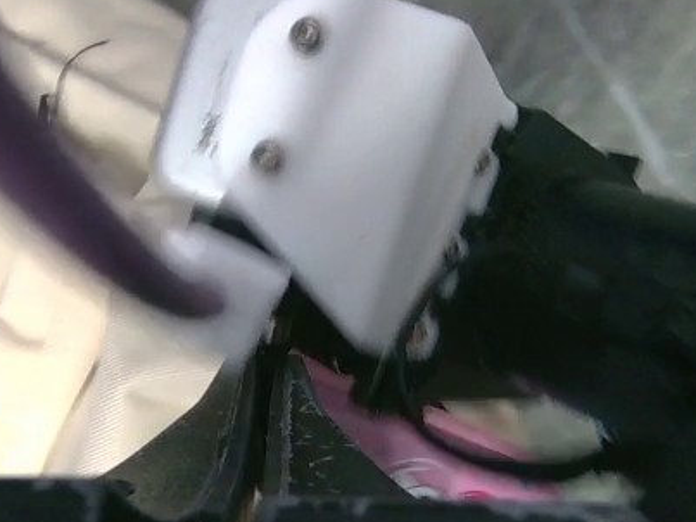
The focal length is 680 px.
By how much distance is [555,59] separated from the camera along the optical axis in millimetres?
336

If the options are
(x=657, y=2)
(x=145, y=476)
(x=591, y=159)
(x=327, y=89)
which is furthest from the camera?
(x=657, y=2)

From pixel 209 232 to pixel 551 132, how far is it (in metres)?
0.097

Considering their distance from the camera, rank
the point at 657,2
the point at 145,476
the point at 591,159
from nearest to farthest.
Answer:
1. the point at 145,476
2. the point at 591,159
3. the point at 657,2

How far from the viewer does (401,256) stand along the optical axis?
0.119m

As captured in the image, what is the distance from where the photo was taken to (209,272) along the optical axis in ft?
0.352

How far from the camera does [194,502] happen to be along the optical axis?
0.070 m

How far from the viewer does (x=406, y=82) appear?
0.348 ft

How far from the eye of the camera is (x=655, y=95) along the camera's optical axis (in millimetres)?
340

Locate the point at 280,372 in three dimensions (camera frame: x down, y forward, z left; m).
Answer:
(0.021, 0.127, 0.013)

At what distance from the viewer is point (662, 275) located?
0.457 ft

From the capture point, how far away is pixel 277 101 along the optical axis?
103mm

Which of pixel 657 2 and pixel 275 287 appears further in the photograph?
pixel 657 2

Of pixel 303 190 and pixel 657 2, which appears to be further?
pixel 657 2

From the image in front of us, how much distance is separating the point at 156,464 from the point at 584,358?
0.098 m

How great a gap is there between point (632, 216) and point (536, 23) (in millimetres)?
212

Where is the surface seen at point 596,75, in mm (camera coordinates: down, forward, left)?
(-90, 338, -120)

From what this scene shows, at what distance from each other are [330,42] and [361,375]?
0.262ft

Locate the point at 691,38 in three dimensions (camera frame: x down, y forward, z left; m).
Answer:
(-0.105, 0.334, -0.162)

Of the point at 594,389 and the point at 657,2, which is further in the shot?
the point at 657,2

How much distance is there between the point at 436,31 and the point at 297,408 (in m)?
0.063

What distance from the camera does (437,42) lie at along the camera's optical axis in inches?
4.24

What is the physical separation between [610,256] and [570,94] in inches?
8.49
